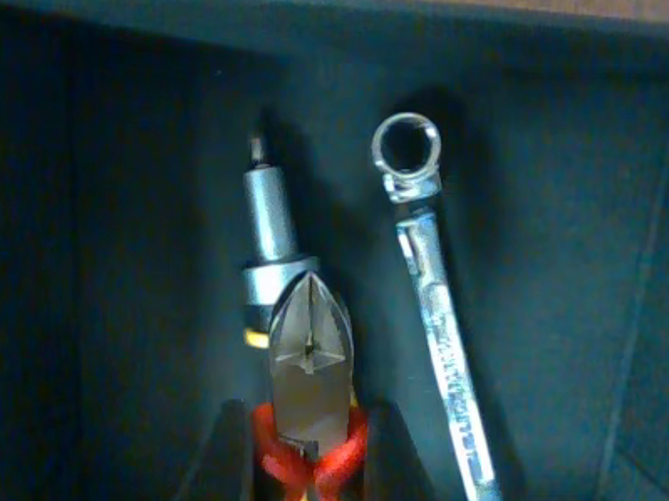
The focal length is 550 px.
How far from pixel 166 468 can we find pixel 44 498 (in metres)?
0.041

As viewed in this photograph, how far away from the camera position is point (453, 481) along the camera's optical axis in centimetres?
19.0

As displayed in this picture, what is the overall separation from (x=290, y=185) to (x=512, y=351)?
0.090m

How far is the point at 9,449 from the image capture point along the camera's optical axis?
0.120 metres

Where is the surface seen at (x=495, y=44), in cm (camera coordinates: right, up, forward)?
(3.0, 3.8, 10.1)

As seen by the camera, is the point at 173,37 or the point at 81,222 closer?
the point at 173,37

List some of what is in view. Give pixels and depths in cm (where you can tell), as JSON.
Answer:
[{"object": "side cutters", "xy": [312, 356]}, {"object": "screwdriver", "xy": [265, 223], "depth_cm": 14.5}, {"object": "wrench", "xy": [438, 347], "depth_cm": 17.0}]

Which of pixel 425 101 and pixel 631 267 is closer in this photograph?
pixel 425 101

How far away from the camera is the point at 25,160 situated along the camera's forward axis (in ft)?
0.398

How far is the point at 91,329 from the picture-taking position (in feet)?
0.533

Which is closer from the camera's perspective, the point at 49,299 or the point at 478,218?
the point at 49,299

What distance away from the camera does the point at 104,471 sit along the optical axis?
0.571 ft

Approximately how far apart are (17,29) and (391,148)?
3.78 inches

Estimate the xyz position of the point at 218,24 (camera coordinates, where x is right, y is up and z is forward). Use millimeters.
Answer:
(-22, 43, 101)

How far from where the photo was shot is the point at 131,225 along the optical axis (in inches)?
6.15

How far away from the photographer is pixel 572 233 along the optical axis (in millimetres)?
173

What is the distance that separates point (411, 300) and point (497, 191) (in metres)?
0.042

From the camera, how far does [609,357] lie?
185 millimetres
